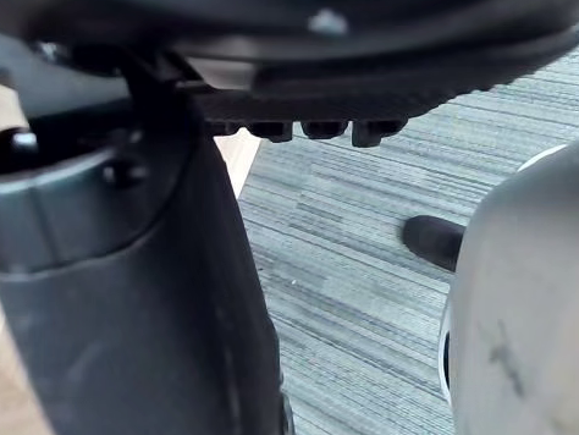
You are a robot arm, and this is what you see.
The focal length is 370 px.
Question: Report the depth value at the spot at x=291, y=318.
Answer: 0.638 m

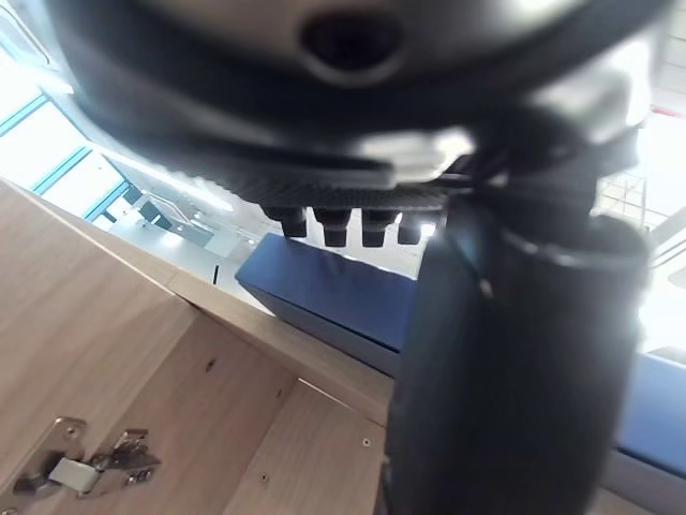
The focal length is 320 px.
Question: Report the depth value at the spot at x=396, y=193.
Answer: 0.068 m

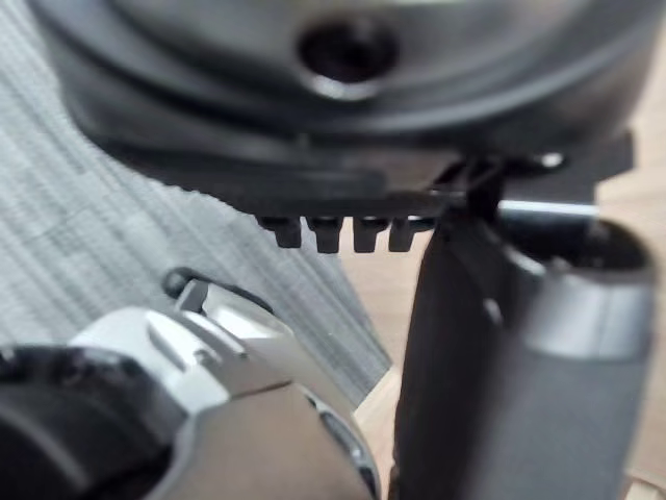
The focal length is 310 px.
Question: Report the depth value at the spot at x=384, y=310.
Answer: 0.553 m

